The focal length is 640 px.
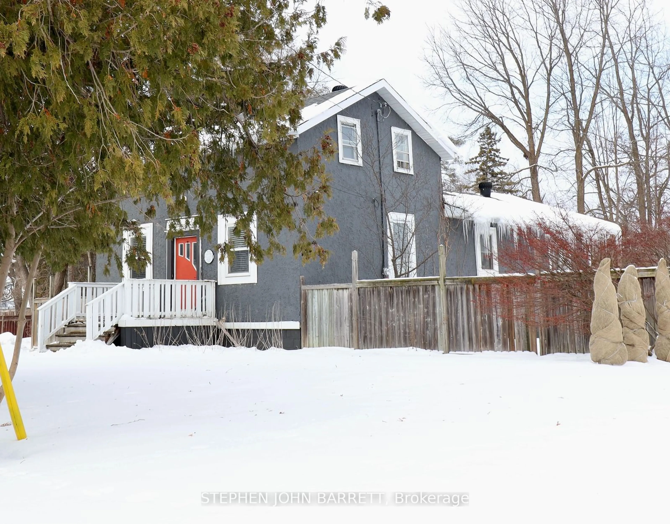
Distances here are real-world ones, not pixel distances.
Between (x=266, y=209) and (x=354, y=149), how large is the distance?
332 inches

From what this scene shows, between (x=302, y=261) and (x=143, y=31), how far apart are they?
4.04 meters

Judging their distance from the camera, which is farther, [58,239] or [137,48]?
[58,239]

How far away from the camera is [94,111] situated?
4.51 meters

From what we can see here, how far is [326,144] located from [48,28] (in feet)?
11.6

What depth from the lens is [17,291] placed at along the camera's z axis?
2416cm

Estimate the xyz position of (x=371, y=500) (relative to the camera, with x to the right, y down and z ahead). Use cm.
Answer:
(20, 129, 349)

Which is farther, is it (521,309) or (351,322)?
(351,322)

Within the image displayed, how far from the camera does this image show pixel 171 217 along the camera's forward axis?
8.73 metres

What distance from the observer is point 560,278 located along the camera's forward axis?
10.7 m

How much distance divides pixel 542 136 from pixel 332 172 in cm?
1450

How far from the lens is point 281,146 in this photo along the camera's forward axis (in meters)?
7.66

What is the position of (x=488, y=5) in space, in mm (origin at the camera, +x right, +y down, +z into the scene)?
(6182, -10324, 25875)

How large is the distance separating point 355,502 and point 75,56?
12.0ft

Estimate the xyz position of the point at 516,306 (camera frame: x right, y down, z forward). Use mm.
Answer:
(3128, 764, 11070)

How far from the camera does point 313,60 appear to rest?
24.9 feet

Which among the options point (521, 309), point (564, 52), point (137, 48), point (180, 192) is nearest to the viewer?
point (137, 48)

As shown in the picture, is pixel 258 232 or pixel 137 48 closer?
pixel 137 48

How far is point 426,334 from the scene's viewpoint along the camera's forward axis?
12.3 metres

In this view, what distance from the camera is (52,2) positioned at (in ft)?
14.5

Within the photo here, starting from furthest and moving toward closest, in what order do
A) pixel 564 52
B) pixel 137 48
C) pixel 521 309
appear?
pixel 564 52 → pixel 521 309 → pixel 137 48

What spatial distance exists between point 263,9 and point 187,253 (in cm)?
1058

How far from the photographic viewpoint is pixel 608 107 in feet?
85.1
